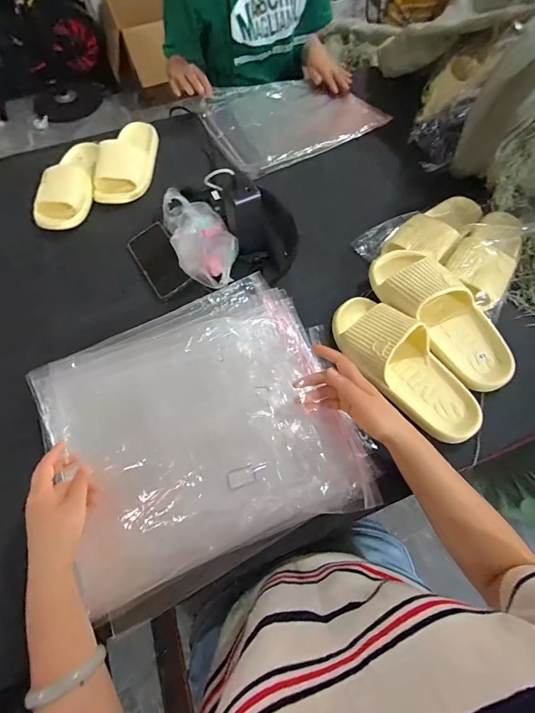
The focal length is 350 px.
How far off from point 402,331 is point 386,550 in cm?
36.1

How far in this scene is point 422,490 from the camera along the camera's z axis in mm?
434

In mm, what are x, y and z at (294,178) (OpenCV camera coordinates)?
(55, -373, 728)

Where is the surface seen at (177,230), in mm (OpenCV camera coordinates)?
(-160, -222, 611)

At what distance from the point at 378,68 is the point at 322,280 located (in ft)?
2.320

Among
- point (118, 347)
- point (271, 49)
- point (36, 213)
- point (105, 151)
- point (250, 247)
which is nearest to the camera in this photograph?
point (118, 347)

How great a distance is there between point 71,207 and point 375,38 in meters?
1.097

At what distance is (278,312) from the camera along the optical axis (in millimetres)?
565

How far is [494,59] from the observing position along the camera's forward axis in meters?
0.557

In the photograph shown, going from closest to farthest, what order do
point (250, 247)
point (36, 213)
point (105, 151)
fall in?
point (250, 247)
point (36, 213)
point (105, 151)

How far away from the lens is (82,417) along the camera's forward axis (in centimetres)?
46.7

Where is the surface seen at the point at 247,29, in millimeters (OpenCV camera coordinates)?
(-53, -863, 910)

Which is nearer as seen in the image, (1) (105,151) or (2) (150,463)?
(2) (150,463)

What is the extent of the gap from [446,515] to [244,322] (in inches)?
14.78

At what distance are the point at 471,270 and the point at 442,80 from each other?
486mm

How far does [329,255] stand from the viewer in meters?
0.647

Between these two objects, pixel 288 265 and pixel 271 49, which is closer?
pixel 288 265

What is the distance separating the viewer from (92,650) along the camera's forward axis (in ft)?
1.196

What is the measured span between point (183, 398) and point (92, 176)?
56.0cm

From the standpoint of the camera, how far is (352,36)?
114.2cm

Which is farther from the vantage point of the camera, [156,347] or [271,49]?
[271,49]

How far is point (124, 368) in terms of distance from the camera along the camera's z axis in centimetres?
50.6

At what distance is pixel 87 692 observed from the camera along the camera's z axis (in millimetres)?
336
